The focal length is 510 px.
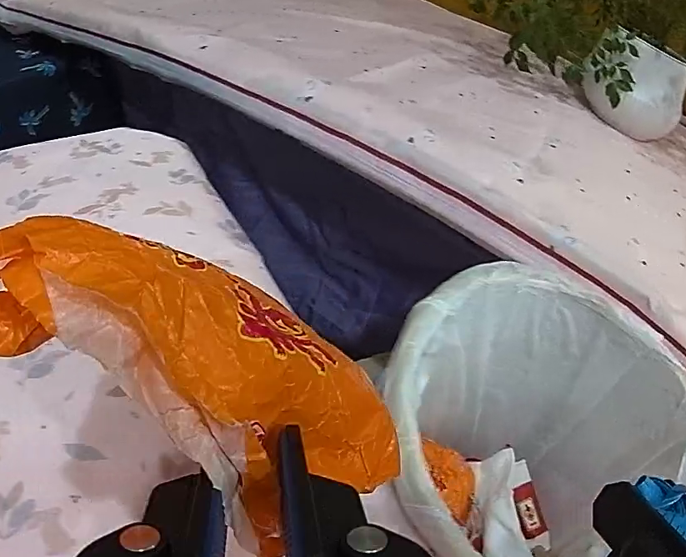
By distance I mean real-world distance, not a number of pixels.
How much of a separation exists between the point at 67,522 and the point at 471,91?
22.56 inches

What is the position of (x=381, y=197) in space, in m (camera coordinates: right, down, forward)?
(0.045, -0.092, 0.577)

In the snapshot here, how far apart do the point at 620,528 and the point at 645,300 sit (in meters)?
0.26

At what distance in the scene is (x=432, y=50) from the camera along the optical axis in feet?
2.16

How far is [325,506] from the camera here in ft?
0.27

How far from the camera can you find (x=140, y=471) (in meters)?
0.21

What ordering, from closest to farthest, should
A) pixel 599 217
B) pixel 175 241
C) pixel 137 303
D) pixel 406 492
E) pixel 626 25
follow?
pixel 137 303 < pixel 406 492 < pixel 175 241 < pixel 599 217 < pixel 626 25

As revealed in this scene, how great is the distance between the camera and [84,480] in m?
0.20

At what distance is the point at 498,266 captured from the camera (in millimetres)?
344

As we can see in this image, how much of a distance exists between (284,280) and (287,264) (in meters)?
0.03

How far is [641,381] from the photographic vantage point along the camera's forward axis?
0.34 meters

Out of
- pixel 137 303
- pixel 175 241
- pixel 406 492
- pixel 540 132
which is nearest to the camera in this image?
pixel 137 303

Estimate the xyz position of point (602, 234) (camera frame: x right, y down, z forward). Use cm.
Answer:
(21.3, -3.7, 38.0)

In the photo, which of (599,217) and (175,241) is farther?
(599,217)

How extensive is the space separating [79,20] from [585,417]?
72.8 centimetres

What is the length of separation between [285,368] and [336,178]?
0.52 meters

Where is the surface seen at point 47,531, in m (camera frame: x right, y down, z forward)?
(-0.122, 0.109, 0.172)

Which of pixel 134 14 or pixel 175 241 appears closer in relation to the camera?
pixel 175 241

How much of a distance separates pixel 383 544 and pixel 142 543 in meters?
0.04

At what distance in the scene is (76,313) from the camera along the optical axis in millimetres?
100

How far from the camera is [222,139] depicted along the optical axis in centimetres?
69.5

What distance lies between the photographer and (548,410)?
0.41m

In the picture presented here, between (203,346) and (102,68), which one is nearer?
(203,346)
